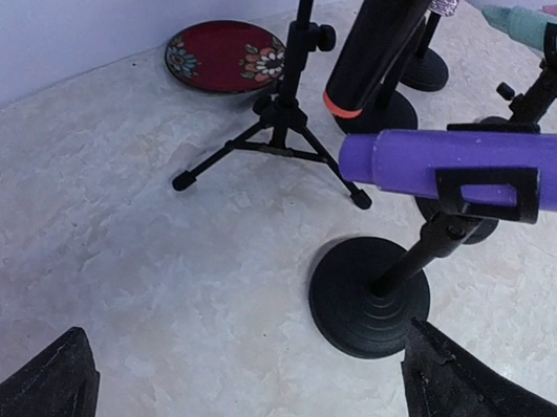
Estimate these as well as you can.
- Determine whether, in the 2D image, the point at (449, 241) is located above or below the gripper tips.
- Above.
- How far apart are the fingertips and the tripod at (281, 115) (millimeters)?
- About 255 millimeters.
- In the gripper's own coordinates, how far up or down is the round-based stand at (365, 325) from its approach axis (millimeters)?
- Down: 152 millimeters.
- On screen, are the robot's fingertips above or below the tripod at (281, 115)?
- Below.
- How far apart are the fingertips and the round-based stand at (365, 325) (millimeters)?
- About 221 millimeters.
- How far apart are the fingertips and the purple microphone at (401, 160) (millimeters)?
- About 107 millimeters.
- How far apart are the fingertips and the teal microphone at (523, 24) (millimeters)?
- About 287 millimeters.
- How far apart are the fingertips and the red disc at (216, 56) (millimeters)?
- About 430 millimeters.
